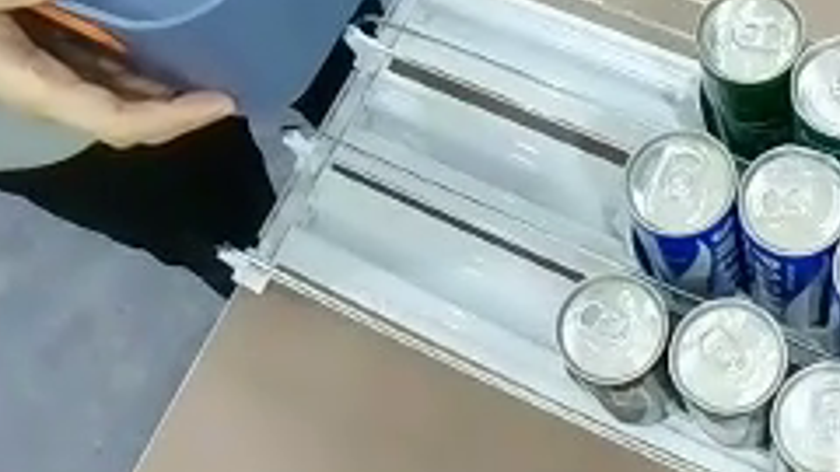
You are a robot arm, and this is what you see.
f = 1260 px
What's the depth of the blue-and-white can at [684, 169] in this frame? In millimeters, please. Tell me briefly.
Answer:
The depth of the blue-and-white can at [684, 169] is 561 mm.
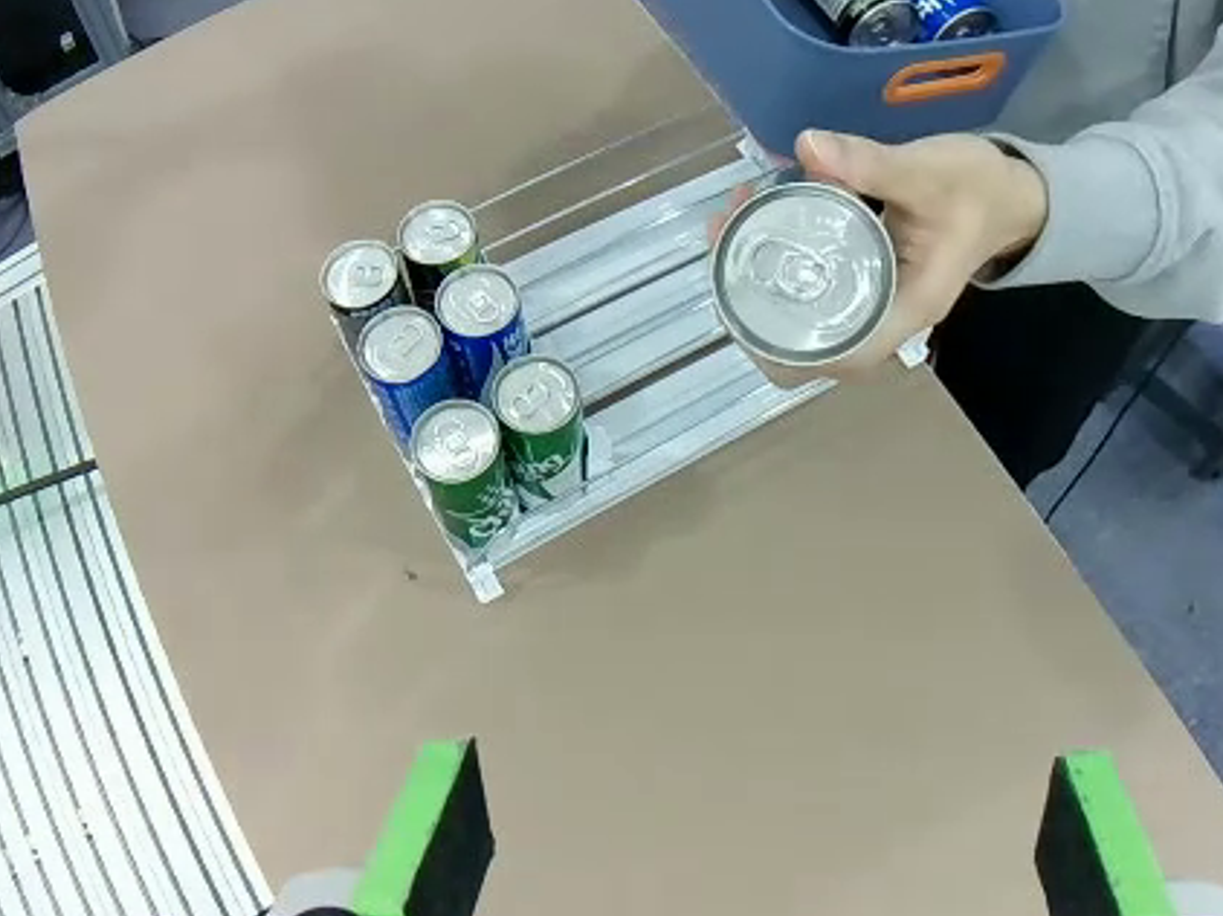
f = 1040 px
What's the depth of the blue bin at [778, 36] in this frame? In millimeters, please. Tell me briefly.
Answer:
The depth of the blue bin at [778, 36] is 525 mm.
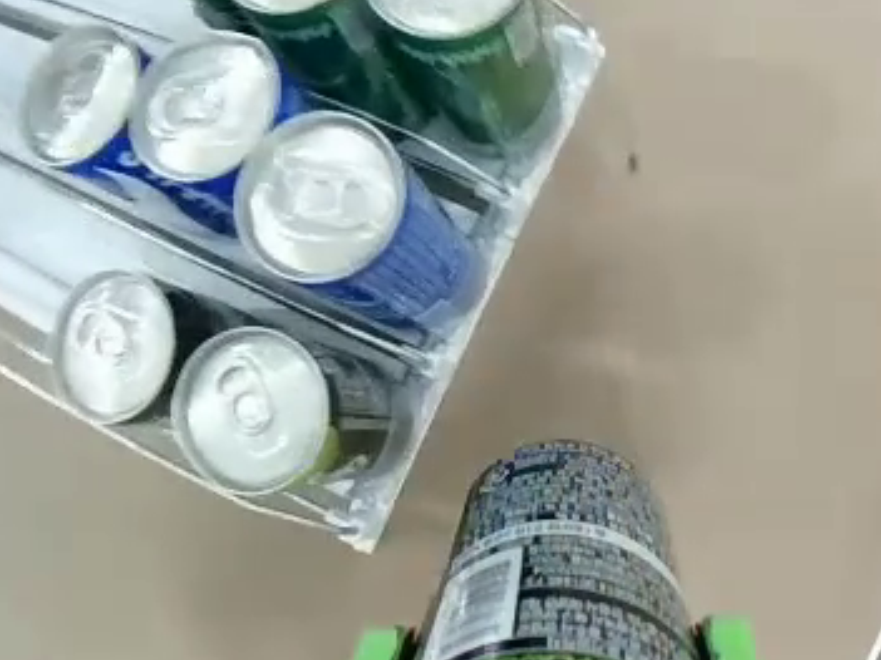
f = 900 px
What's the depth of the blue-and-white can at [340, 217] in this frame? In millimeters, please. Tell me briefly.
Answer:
The depth of the blue-and-white can at [340, 217] is 255 mm.
